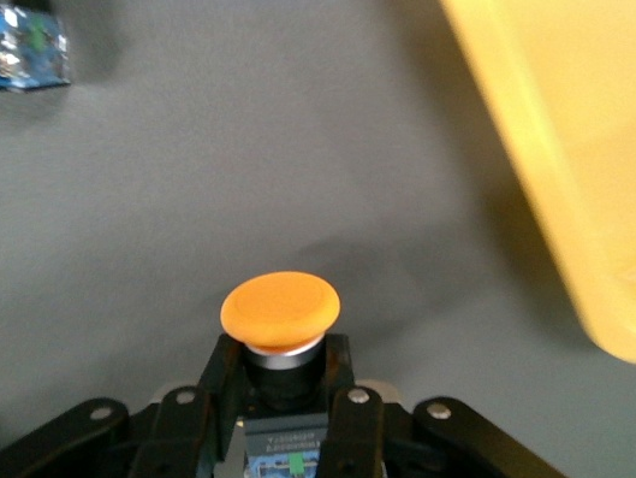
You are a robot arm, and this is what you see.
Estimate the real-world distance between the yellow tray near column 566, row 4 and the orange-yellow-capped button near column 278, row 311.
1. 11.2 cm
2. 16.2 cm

2

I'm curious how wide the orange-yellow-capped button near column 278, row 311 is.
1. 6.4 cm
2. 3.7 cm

2

